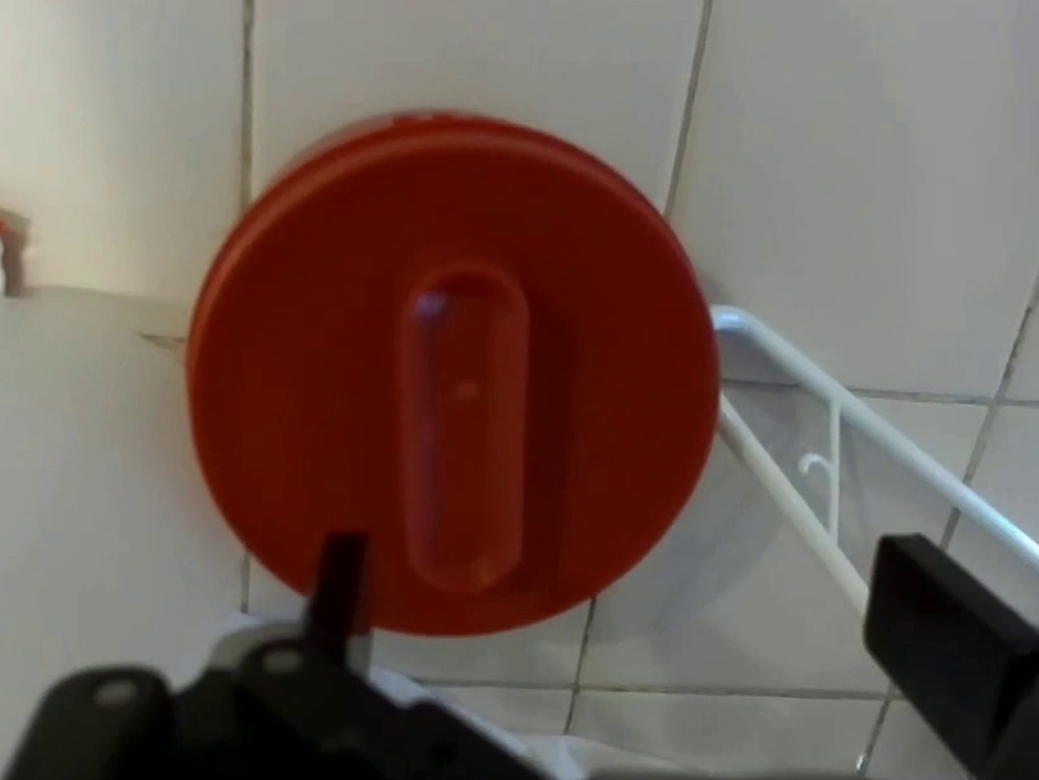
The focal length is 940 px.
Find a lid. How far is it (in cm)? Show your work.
Pixel: (454, 359)
Edges: (212, 267), (693, 484)
Size in the image = sqrt((693 - 212)^2 + (484 - 267)^2) = 528 px
Real size ≈ 11.6 cm
Distance = focal length * real size / size in the image = 940 * 11.6 / 528 = 20.7 cm
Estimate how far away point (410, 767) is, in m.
0.089
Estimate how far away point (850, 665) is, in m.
0.324
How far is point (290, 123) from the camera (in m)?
0.236
